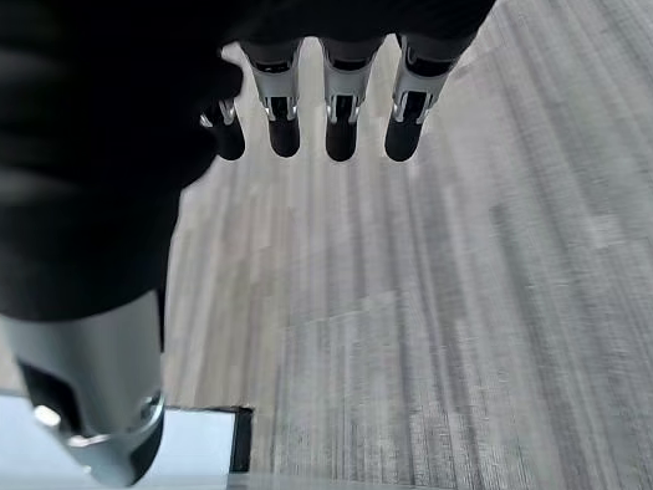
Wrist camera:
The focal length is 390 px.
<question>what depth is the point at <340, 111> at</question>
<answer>roughly 16.0 cm</answer>
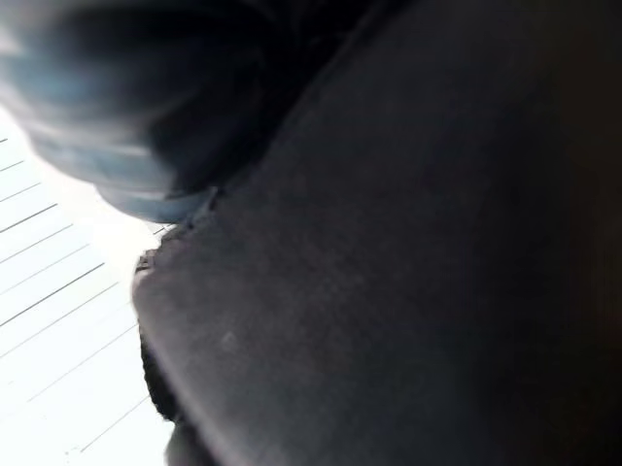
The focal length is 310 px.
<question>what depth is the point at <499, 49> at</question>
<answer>roughly 5.4 cm</answer>
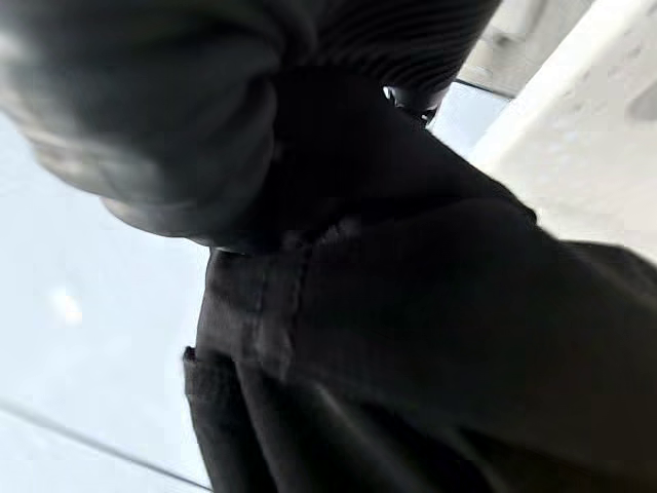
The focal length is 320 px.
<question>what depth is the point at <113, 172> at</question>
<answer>roughly 5.4 cm</answer>
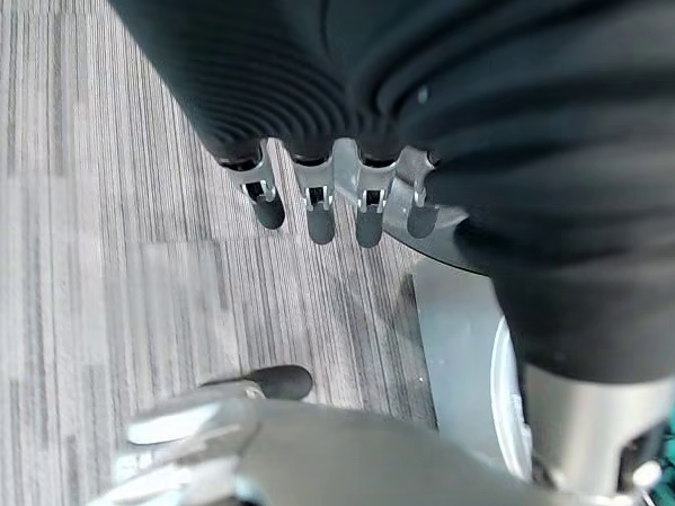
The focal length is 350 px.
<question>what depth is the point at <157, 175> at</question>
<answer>roughly 57.8 cm</answer>
